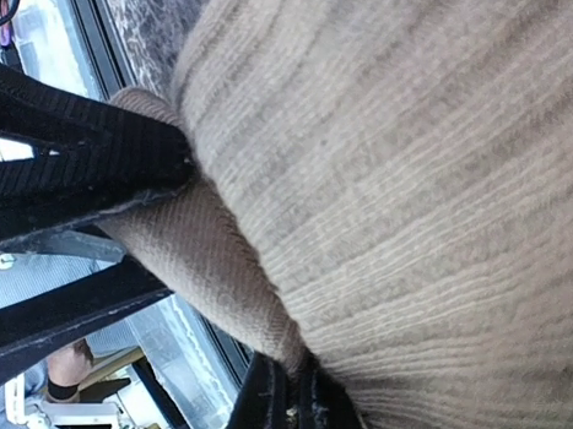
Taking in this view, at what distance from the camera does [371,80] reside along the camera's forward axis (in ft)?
0.157

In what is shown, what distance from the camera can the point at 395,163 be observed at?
49 millimetres

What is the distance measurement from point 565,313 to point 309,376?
4.2 centimetres

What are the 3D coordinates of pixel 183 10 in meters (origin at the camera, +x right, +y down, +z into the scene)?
(-0.023, -0.045, 0.083)

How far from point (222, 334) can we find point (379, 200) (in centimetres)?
13.3

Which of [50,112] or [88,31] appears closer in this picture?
[50,112]

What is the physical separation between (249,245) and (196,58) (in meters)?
0.035

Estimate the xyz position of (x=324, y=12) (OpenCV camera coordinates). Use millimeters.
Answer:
(5, -26, 49)

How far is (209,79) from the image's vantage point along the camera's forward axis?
0.069 metres

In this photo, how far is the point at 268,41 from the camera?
5.8 cm

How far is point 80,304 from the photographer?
0.229ft

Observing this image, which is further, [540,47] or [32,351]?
[32,351]

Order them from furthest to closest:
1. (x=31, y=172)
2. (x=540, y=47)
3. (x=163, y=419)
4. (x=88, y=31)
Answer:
(x=163, y=419)
(x=88, y=31)
(x=31, y=172)
(x=540, y=47)

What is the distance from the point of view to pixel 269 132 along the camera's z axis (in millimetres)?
62

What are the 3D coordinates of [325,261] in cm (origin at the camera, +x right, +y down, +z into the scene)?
(0.6, 0.7, 6.2)

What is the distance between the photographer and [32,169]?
0.184 feet

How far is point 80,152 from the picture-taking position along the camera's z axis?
6.5cm

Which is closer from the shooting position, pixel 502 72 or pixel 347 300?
pixel 502 72

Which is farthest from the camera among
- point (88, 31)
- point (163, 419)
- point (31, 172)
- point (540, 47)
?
point (163, 419)

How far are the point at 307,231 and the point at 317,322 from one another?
0.017 m

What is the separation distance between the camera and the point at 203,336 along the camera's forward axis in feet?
0.628
